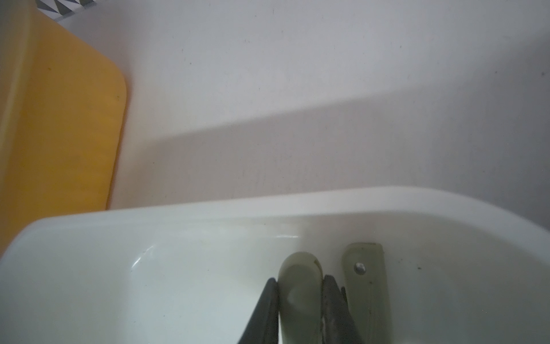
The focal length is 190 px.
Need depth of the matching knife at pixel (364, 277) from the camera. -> It's 0.090 metres away.
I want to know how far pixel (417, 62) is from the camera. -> Maybe 0.112 metres.
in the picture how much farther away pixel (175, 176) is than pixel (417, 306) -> 0.059 metres, approximately.
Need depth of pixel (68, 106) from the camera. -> Roughly 0.136 metres.
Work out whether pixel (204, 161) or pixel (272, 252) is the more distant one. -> Pixel (204, 161), by depth.
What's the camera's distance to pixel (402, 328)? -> Somewhere near 0.090 metres.
